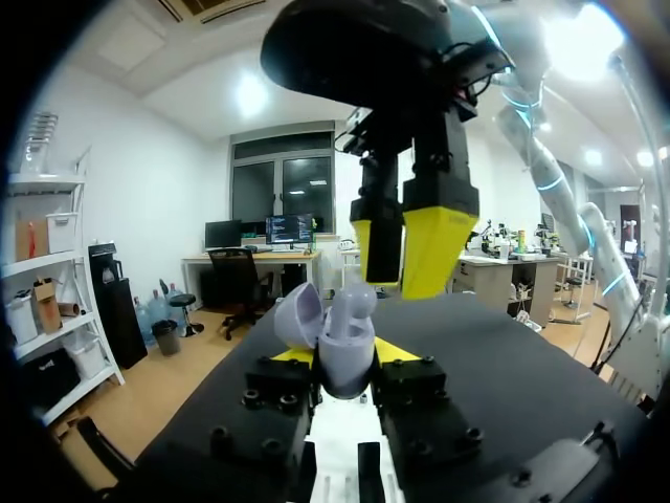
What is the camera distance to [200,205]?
2497 mm

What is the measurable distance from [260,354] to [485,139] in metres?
3.562

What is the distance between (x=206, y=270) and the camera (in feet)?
8.399

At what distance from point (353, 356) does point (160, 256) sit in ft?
8.798

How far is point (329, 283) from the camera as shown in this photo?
2.814 m

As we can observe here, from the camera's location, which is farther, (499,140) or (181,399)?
(499,140)

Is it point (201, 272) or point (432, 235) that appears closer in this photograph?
point (432, 235)

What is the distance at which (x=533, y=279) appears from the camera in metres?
1.337

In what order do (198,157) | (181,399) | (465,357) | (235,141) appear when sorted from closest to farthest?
1. (465,357)
2. (181,399)
3. (198,157)
4. (235,141)

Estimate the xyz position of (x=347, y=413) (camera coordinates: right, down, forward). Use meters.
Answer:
(0.003, 0.197, 0.227)

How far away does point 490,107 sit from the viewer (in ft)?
5.859

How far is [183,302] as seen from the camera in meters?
1.701

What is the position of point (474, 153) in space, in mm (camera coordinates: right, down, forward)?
(1837, -1457, 2478)

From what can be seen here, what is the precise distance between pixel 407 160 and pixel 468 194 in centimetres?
301.5

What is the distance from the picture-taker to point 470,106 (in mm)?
73

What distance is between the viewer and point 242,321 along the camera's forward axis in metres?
2.104

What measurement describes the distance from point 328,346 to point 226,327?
96.07 inches

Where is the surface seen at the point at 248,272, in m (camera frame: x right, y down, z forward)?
(-0.818, 0.140, 1.746)

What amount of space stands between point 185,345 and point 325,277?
185.7 centimetres

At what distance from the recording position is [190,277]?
232.3 centimetres

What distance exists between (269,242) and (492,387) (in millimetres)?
2477

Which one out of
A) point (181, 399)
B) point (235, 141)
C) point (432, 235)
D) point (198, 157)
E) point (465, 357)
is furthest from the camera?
point (235, 141)

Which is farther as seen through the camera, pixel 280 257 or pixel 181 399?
pixel 280 257
